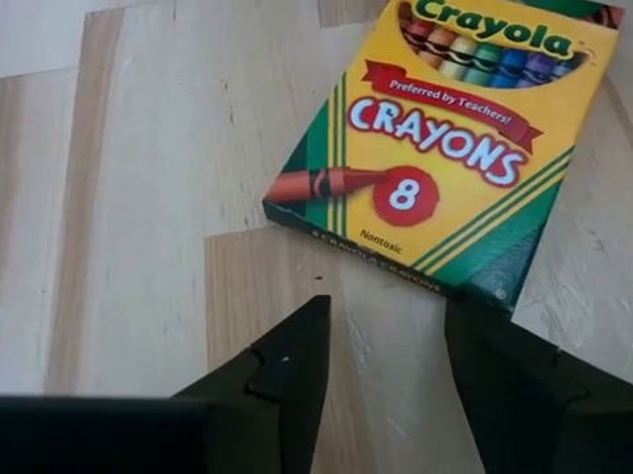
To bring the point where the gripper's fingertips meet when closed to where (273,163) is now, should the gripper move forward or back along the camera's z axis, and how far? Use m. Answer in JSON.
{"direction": "forward", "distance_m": 0.027}

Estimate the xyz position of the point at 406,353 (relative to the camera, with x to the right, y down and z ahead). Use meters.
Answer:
(0.024, 0.030, 0.109)

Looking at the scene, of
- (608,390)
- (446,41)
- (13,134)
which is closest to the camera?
(608,390)

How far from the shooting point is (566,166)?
11.1 centimetres

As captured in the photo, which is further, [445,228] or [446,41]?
[446,41]

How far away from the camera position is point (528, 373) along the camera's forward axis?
0.063m

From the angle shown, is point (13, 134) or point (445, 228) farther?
point (13, 134)

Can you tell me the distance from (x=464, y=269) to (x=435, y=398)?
0.033m

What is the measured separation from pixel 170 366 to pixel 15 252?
6.2cm

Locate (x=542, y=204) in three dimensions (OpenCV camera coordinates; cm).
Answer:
(5.9, -0.8, 10.8)

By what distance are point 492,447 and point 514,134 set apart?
0.082 m

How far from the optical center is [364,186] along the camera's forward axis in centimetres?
11.7

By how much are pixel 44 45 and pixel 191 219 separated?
98 mm

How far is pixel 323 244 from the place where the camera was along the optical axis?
12.3 cm

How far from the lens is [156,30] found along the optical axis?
0.163 m

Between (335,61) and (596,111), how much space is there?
0.086m

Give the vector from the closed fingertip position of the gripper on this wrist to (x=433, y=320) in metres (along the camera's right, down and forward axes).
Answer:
(0.012, 0.003, 0.003)

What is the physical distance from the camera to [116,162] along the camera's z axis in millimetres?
142

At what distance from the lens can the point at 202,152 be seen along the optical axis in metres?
0.140

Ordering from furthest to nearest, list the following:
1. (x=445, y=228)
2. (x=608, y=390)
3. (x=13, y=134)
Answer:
(x=13, y=134)
(x=445, y=228)
(x=608, y=390)

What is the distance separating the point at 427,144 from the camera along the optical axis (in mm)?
119

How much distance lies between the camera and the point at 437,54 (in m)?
0.130

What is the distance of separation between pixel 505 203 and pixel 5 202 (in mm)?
151

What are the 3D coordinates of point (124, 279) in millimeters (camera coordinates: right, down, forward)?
(-55, 12, 127)

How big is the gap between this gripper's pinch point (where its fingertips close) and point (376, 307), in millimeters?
7

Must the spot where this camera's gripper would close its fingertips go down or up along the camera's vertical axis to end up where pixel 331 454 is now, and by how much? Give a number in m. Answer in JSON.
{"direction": "down", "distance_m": 0.034}

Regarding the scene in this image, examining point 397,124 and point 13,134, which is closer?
point 397,124
